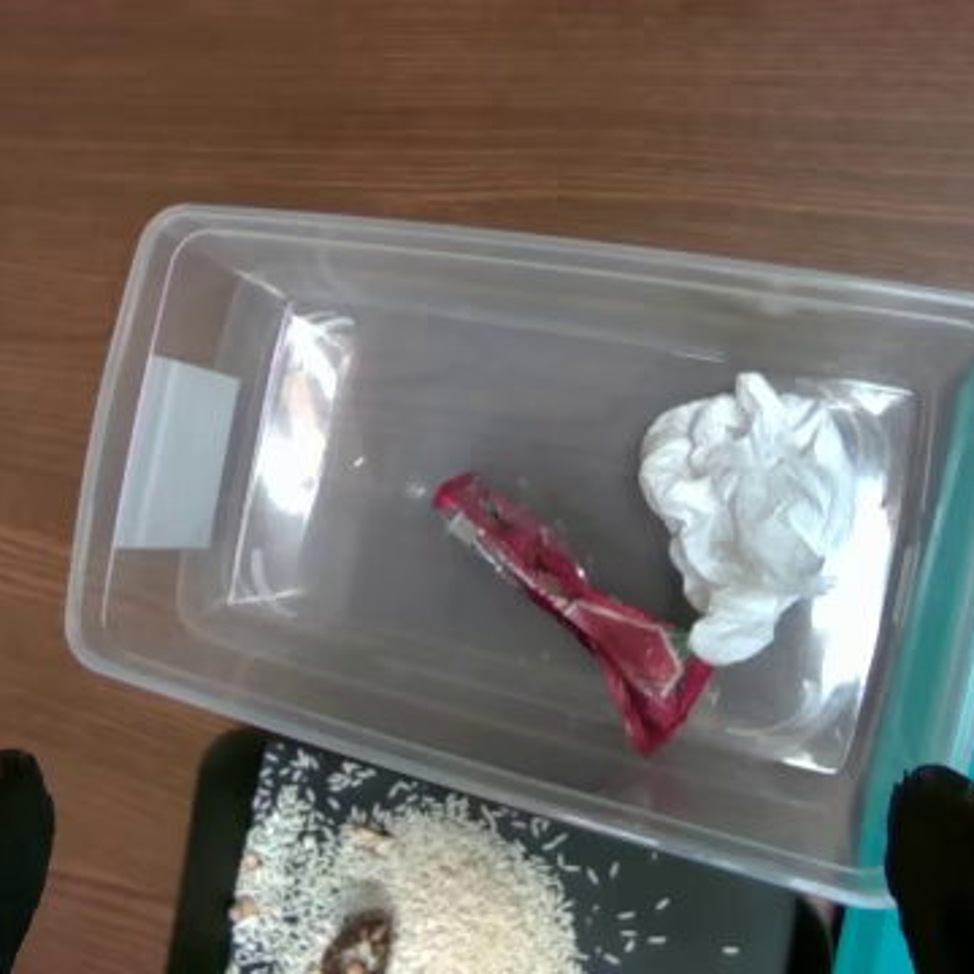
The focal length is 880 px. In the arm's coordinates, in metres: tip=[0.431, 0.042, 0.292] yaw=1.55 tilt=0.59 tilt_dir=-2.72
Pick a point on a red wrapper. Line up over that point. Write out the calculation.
Red wrapper: at (653, 675)
Spot straight below the gripper: (654, 621)
Offset right in the picture ≈ -0.001 m
Offset up in the picture ≈ -0.022 m
Picture right, in the arm's axes = (cos(yaw), sin(yaw)) = (cos(1.55), sin(1.55)) = (0.021, 1.000)
Picture up, in the arm's axes = (-sin(yaw), cos(yaw)) = (-1.000, 0.021)
Move = offset right · picture right + offset up · picture up = -0.001 · (0.021, 1.000) + (-0.022) · (-1.000, 0.021) = (0.022, -0.001) m
Target = tip + move = (0.431, 0.042) + (0.022, -0.001) = (0.453, 0.041) m
Distance to move = √(0.022² + (-0.001)²) = 0.022 m
Lined up already (within 0.02 m)? 0.022 ≥ 0.02, so no
